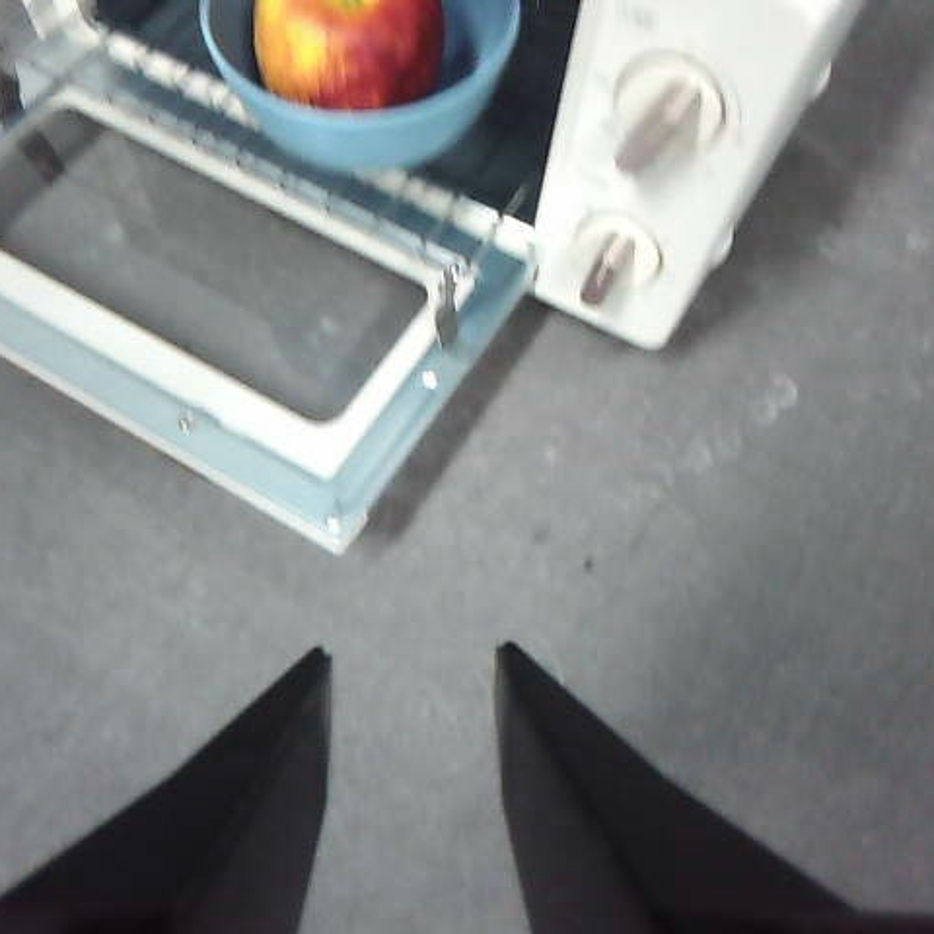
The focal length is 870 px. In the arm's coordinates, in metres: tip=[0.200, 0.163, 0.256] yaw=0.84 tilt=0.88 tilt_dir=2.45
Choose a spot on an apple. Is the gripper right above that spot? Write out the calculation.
Apple: pixel (349, 43)
Spot straight below the gripper: (439, 850)
Error right in the picture: about -0.028 m
Error up in the picture: about 0.256 m
Picture right, in the arm's axes = (cos(yaw), sin(yaw)) = (cos(0.84), sin(0.84)) = (0.667, 0.745)
Picture up, in the arm's axes = (-sin(yaw), cos(yaw)) = (-0.745, 0.667)
Move = error right * picture right + error up * picture up = -0.028 * (0.667, 0.745) + 0.256 * (-0.745, 0.667) = (-0.209, 0.150) m
Target = tip + move = (0.200, 0.163) + (-0.209, 0.150) = (-0.009, 0.313) m
Distance to move = sqrt((-0.209)^2 + 0.150^2) = 0.257 m
Lined up (within 0.02 m)? 0.257 >= 0.02, so no
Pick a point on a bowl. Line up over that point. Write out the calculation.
Bowl: pixel (357, 123)
Spot straight below the gripper: (439, 850)
Error right in the picture: about -0.025 m
Error up in the picture: about 0.225 m
Picture right, in the arm's axes = (cos(yaw), sin(yaw)) = (cos(0.84), sin(0.84)) = (0.667, 0.745)
Picture up, in the arm's axes = (-sin(yaw), cos(yaw)) = (-0.745, 0.667)
Move = error right * picture right + error up * picture up = -0.025 * (0.667, 0.745) + 0.225 * (-0.745, 0.667) = (-0.184, 0.131) m
Target = tip + move = (0.200, 0.163) + (-0.184, 0.131) = (0.016, 0.294) m
Distance to move = sqrt((-0.184)^2 + 0.131^2) = 0.226 m
Lined up to begin with (within 0.02 m)? 0.226 >= 0.02, so no
